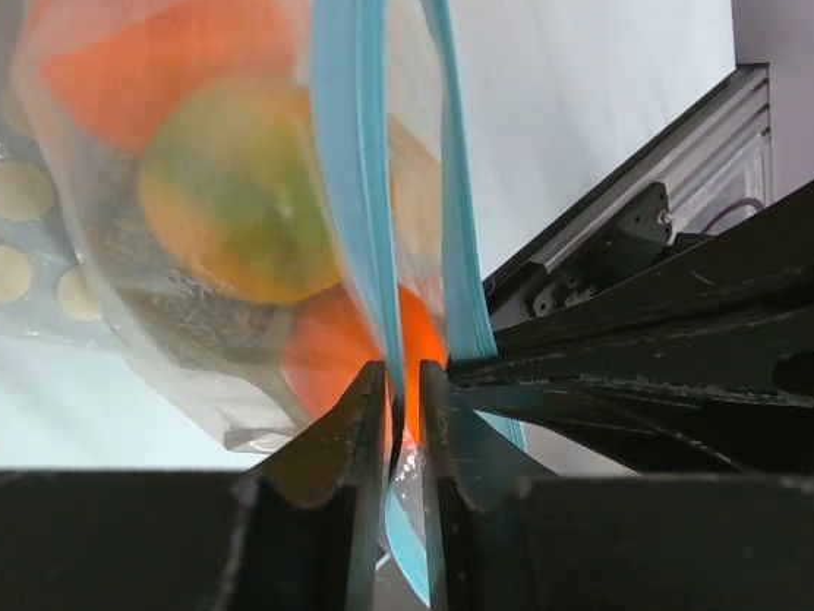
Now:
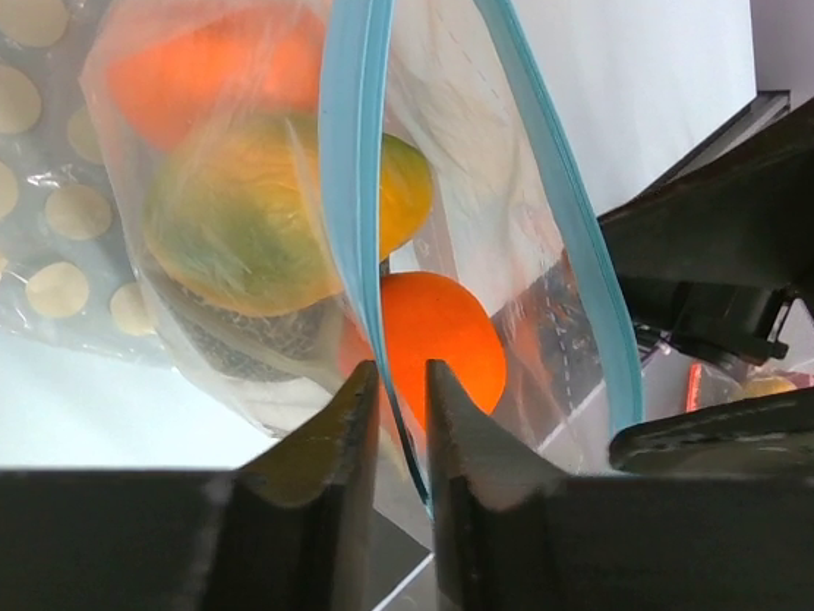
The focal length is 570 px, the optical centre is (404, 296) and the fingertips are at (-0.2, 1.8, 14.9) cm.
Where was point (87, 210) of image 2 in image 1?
[26, 189]
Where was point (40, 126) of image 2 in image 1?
out of view
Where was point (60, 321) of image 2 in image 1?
[2, 307]
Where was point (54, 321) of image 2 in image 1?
out of view
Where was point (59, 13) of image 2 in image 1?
out of view
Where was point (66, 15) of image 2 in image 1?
out of view
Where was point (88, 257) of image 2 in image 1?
[30, 239]
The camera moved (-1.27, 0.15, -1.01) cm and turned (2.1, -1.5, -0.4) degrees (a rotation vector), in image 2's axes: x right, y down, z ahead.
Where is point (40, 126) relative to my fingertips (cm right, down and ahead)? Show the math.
In image 1: out of view, so can't triangulate
Depth ≈ 26.4 cm
Right of the camera = (x - centre x) * depth / focal length = (40 - 404) * 26.4 / 570 = -16.9 cm
Down from the camera = (y - centre y) * depth / focal length = (126 - 296) * 26.4 / 570 = -7.9 cm
From the fingertips = (right, down, depth) - fingertips = (-16.9, -7.9, 26.4) - (-0.2, 1.8, 14.9) = (-16.7, -9.7, 11.5) cm
If I closed now, would that point be between the fingertips? no
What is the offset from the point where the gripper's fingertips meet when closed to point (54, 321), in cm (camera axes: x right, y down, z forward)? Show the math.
In image 1: out of view, so can't triangulate
Depth ≈ 28.6 cm
Right of the camera = (x - centre x) * depth / focal length = (54 - 404) * 28.6 / 570 = -17.6 cm
Down from the camera = (y - centre y) * depth / focal length = (321 - 296) * 28.6 / 570 = 1.3 cm
From the fingertips = (right, down, depth) - fingertips = (-17.6, 1.3, 28.6) - (-0.2, 1.8, 14.9) = (-17.4, -0.5, 13.7) cm
If I closed now, would that point be between the fingertips? no
